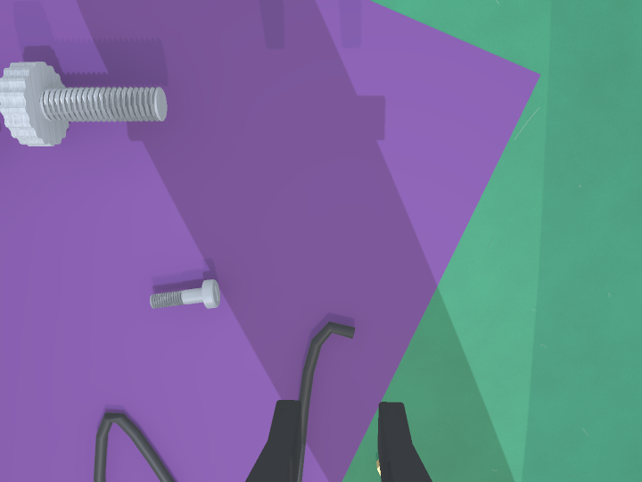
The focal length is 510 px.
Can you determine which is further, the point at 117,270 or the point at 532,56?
the point at 117,270

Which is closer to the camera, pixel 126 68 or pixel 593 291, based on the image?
pixel 126 68

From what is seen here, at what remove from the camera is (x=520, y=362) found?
0.287m

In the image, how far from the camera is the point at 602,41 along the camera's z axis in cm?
24.5

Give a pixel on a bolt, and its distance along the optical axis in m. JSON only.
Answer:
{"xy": [189, 296], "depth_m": 0.271}

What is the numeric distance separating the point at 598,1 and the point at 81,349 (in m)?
0.323

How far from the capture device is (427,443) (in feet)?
0.987

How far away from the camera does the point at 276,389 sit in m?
0.295

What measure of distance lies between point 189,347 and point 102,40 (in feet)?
0.546

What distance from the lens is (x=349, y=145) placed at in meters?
0.260

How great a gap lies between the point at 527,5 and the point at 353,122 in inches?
3.83

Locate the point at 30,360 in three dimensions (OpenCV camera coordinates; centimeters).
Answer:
(-16.7, 6.9, 29.6)

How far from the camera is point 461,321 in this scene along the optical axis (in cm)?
28.2

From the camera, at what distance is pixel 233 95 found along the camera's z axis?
25.6cm

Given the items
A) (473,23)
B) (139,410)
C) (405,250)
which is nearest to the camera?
(473,23)

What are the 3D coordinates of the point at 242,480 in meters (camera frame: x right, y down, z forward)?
(-0.048, 0.145, 0.311)

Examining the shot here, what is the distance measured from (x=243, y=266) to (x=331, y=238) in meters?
0.050

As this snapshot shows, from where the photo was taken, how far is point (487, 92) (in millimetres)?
252
